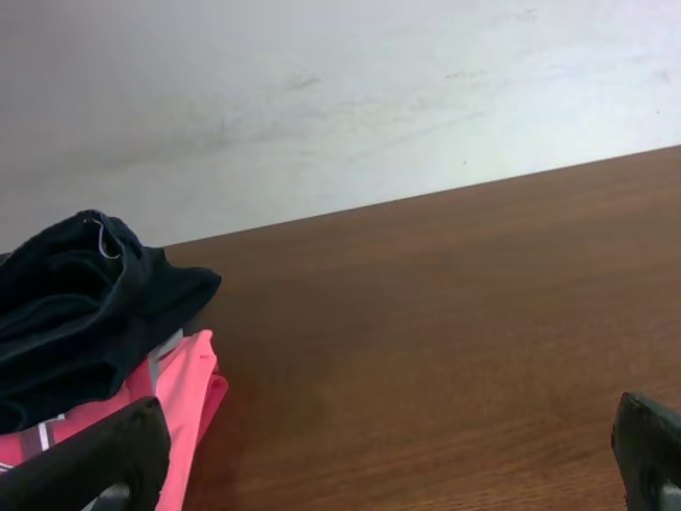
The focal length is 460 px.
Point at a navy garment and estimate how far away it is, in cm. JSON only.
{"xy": [60, 310], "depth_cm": 22.2}
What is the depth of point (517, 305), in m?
0.391
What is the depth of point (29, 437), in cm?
19.2
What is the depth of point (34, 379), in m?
0.197
